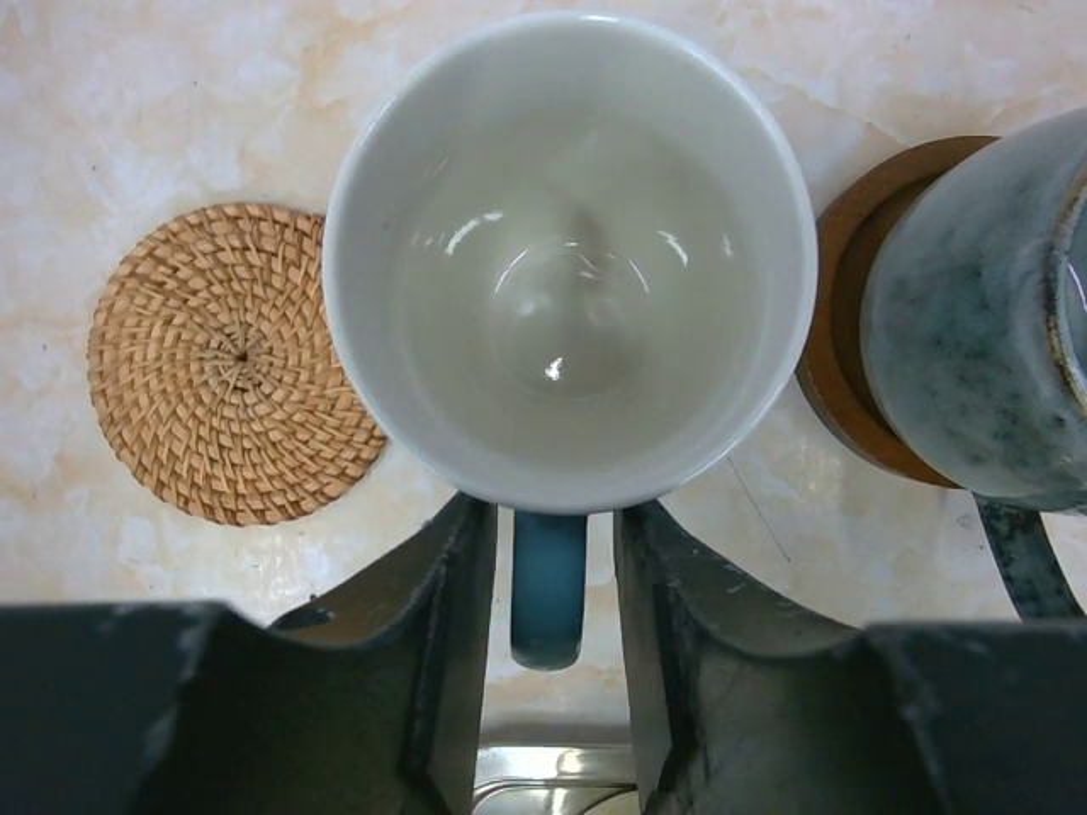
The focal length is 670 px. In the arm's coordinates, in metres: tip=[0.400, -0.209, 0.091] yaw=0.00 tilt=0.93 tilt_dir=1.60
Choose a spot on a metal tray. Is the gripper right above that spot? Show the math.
Metal tray: pixel (518, 780)
Where the gripper would land: (556, 494)
Error right in the picture: about -0.015 m
Error up in the picture: about -0.097 m
Picture right, in the arm's axes = (cos(yaw), sin(yaw)) = (cos(0.00), sin(0.00)) = (1.000, 0.000)
Picture up, in the arm's axes = (-sin(yaw), cos(yaw)) = (0.000, 1.000)
Move = error right * picture right + error up * picture up = -0.015 * (1.000, 0.000) + (-0.097) * (0.000, 1.000) = (-0.015, -0.097) m
Goal = tip + move = (0.400, -0.209) + (-0.015, -0.097) = (0.385, -0.306) m
Length of the move = sqrt((-0.015)^2 + (-0.097)^2) = 0.098 m
Lined up (within 0.02 m)? 0.098 >= 0.02, so no
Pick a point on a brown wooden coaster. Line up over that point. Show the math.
Brown wooden coaster: pixel (855, 224)
Where the gripper would land: (556, 494)
Error right in the picture: about 0.090 m
Error up in the picture: about 0.079 m
Picture right, in the arm's axes = (cos(yaw), sin(yaw)) = (cos(0.00), sin(0.00)) = (1.000, 0.000)
Picture up, in the arm's axes = (-sin(yaw), cos(yaw)) = (0.000, 1.000)
Move = error right * picture right + error up * picture up = 0.090 * (1.000, 0.000) + 0.079 * (0.000, 1.000) = (0.090, 0.079) m
Goal = tip + move = (0.400, -0.209) + (0.090, 0.079) = (0.490, -0.130) m
Length of the move = sqrt(0.090^2 + 0.079^2) = 0.120 m
Lined up already (within 0.02 m)? 0.120 >= 0.02, so no
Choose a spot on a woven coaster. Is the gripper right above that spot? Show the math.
Woven coaster: pixel (225, 399)
Where the gripper would land: (556, 494)
Error right in the picture: about -0.112 m
Error up in the picture: about 0.026 m
Picture right, in the arm's axes = (cos(yaw), sin(yaw)) = (cos(0.00), sin(0.00)) = (1.000, 0.000)
Picture up, in the arm's axes = (-sin(yaw), cos(yaw)) = (0.000, 1.000)
Move = error right * picture right + error up * picture up = -0.112 * (1.000, 0.000) + 0.026 * (0.000, 1.000) = (-0.112, 0.026) m
Goal = tip + move = (0.400, -0.209) + (-0.112, 0.026) = (0.288, -0.183) m
Length of the move = sqrt((-0.112)^2 + 0.026^2) = 0.115 m
Lined up (within 0.02 m)? 0.115 >= 0.02, so no
